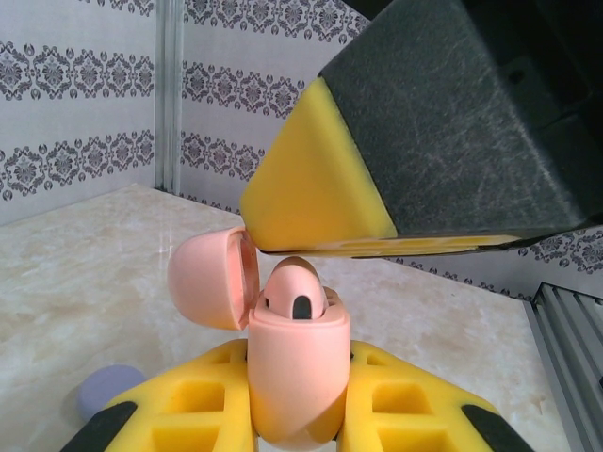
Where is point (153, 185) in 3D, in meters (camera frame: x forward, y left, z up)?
(0.779, 0.299, 0.093)

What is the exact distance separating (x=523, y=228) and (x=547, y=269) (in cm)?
63.4

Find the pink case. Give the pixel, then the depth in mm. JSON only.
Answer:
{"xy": [297, 368], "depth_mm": 64}

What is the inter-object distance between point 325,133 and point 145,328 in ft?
1.18

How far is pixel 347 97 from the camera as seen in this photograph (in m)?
0.07

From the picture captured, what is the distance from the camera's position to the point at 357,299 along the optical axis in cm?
47.6

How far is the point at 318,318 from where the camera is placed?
2.69 inches

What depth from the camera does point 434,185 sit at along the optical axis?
6.6 centimetres

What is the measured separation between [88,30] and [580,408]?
0.78 meters

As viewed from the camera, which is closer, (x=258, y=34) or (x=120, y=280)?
(x=120, y=280)

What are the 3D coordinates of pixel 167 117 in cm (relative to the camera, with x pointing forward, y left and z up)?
(73.3, 25.4, 22.2)

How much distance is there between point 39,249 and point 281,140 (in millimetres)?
514

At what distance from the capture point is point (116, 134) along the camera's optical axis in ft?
2.15

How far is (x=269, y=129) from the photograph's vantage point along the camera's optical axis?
26.87 inches

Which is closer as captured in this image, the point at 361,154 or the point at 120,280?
the point at 361,154

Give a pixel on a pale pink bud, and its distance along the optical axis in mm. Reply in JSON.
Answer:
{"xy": [294, 291], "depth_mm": 68}

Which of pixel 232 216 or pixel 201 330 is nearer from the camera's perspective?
pixel 201 330

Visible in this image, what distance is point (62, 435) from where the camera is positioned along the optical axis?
262 millimetres

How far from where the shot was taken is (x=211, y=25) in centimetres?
65.7
